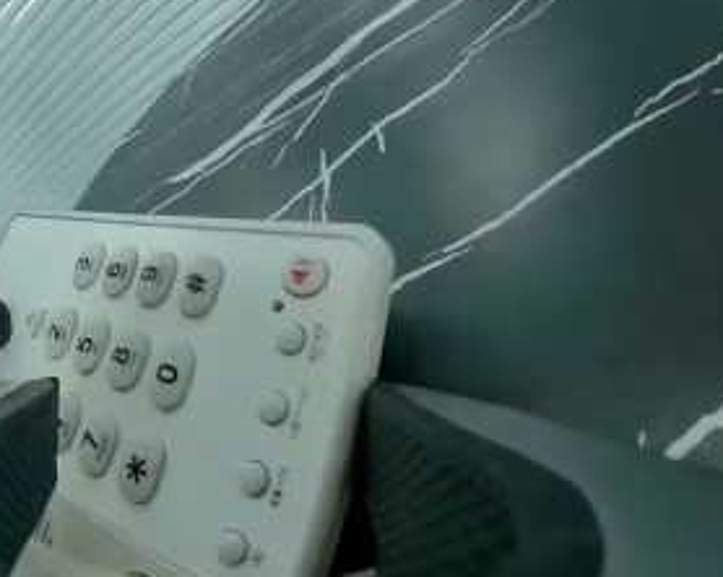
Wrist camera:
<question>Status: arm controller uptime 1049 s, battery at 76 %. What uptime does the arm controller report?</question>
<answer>1049 s</answer>
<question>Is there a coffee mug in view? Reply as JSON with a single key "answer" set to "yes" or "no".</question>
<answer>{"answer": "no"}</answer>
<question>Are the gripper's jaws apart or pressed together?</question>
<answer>Apart</answer>
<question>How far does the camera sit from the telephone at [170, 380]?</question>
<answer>around 0.093 meters</answer>
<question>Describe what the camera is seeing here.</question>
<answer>A white push-button device with a number keypad is seen close up, between two dark ribbed gripper fingers. Behind it is a dark surface with white, marble-like veins. A pale ribbed surface fills the upper left corner.</answer>
